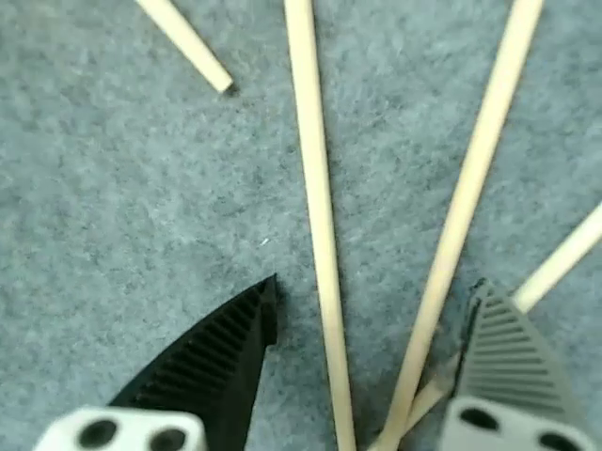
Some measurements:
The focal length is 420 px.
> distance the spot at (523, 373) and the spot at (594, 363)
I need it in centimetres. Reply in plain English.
In the real scene, the spot at (523, 373) and the spot at (594, 363) are separated by 6.0 cm, point to point.
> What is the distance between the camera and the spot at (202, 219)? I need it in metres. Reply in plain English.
The spot at (202, 219) sits 0.109 m from the camera.
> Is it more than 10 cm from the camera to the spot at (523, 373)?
no
